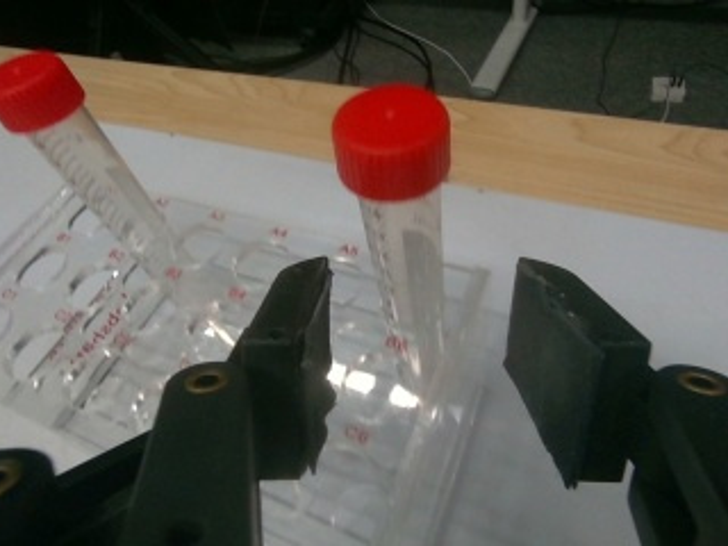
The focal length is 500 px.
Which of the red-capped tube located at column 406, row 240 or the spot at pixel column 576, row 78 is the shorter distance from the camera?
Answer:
The red-capped tube located at column 406, row 240.
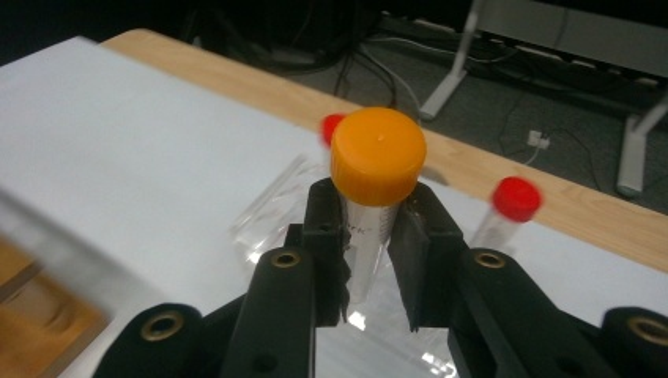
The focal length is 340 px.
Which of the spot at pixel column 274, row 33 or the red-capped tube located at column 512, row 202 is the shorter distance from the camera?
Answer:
The red-capped tube located at column 512, row 202.
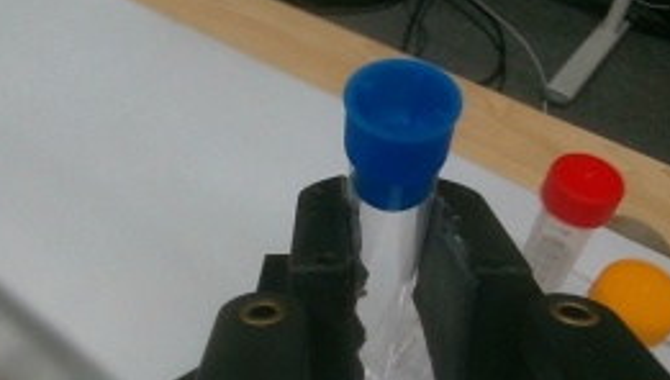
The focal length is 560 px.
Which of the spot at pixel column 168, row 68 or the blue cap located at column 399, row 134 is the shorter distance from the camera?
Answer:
The blue cap located at column 399, row 134.
